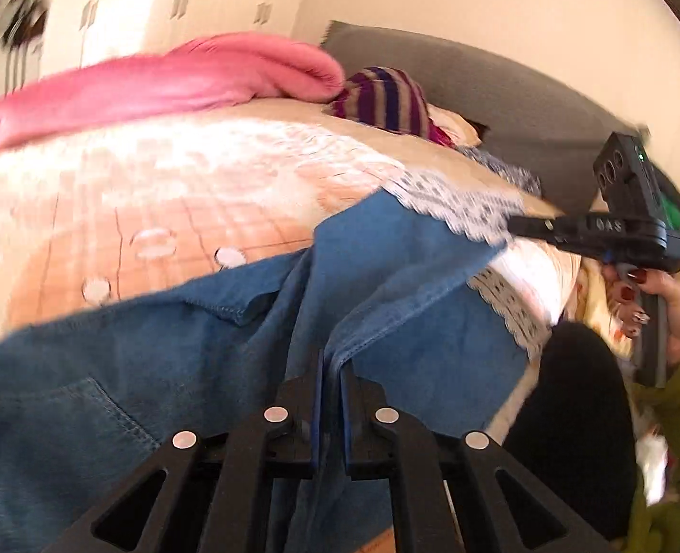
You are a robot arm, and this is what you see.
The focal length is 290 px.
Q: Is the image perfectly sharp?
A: No, slightly blurry
Q: please estimate depth for the pink duvet located at (x=142, y=85)
[millimetres] Number only.
A: 517
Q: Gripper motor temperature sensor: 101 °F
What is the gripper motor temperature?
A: The gripper motor temperature reads 101 °F.
Q: Quick one: depth of the striped pillow located at (x=381, y=99)? [millimetres] Number only.
A: 974
Q: Depth estimate for point (x=245, y=297), please. [millimetres] Number only.
A: 173
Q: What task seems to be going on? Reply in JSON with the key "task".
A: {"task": "handling or folding a denim garment on a bed"}
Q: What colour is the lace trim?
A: The lace trim is white or off-white.
Q: Tell me if the grey headboard located at (x=476, y=104) is beyond 500mm from the camera.
A: Yes
